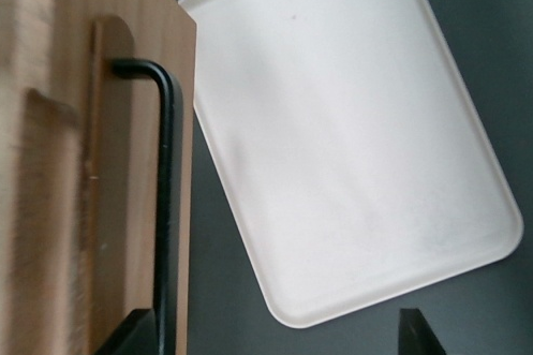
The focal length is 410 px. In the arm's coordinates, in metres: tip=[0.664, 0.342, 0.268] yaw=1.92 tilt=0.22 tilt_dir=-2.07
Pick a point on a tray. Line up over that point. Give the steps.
Tray: at (366, 189)
Spot straight below the gripper: (331, 234)
Gap right in the image ≈ 0.037 m
Gap up in the image ≈ 0.046 m
Image right, in the arm's axes = (cos(yaw), sin(yaw)) = (cos(1.92), sin(1.92)) = (-0.342, 0.940)
Image up, in the arm's axes = (-sin(yaw), cos(yaw)) = (-0.940, -0.342)
Move = gap right × image right + gap up × image up = 0.037 × (-0.342, 0.940) + 0.046 × (-0.940, -0.342) = (-0.056, 0.019) m
Goal = tip + move = (0.664, 0.342) + (-0.056, 0.019) = (0.608, 0.361) m
Distance to move = √((-0.056)² + 0.019²) = 0.059 m
Lined up to begin with (within 0.02 m)? 0.059 ≥ 0.02, so no
